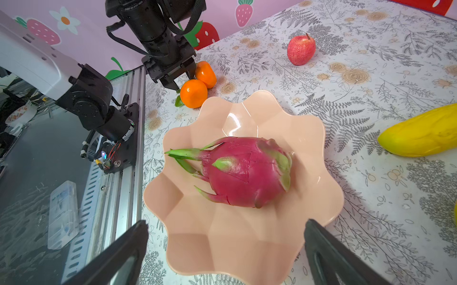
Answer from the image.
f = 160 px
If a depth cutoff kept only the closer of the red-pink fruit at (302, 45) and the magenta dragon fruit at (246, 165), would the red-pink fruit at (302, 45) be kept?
No.

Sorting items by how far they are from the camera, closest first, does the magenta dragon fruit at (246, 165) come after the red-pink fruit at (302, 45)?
No.

